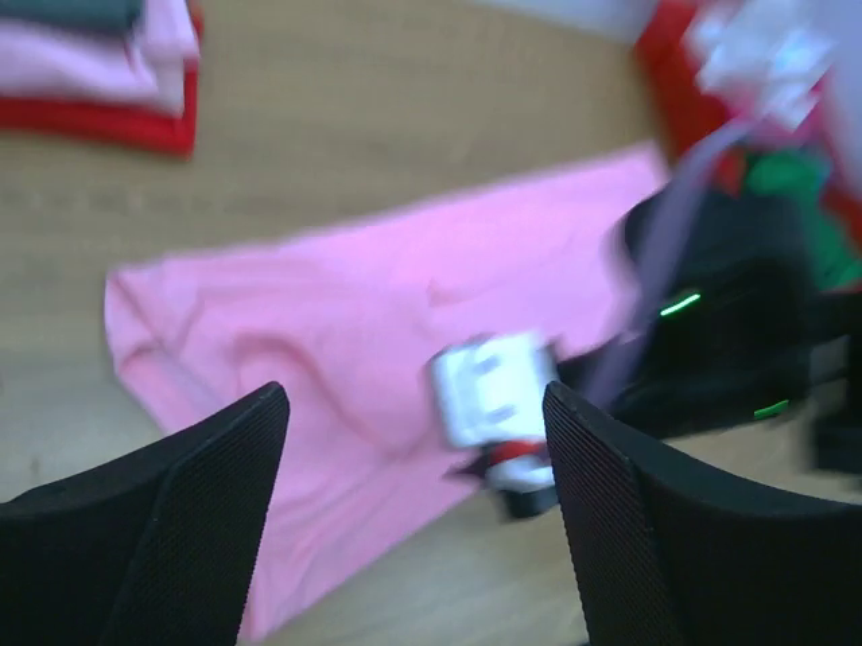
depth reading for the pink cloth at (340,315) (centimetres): 42.9
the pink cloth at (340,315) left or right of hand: left
